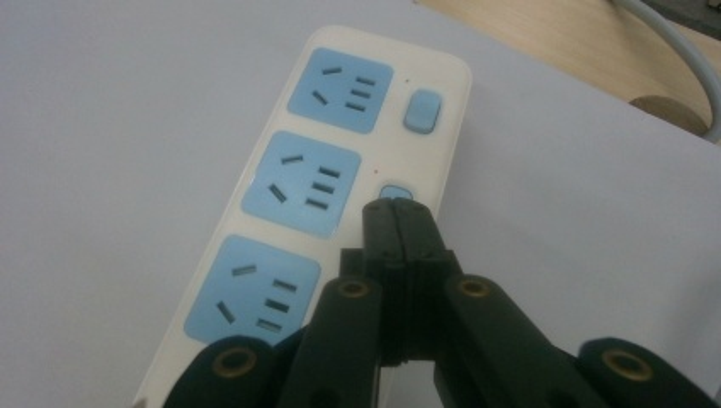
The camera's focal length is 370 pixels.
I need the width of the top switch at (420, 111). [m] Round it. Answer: ~0.01 meters
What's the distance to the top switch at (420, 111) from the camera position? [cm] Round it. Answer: ~14 centimeters
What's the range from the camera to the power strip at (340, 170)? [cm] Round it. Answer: ~13 centimeters
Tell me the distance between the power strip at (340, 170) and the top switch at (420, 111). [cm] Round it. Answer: ~4 centimeters
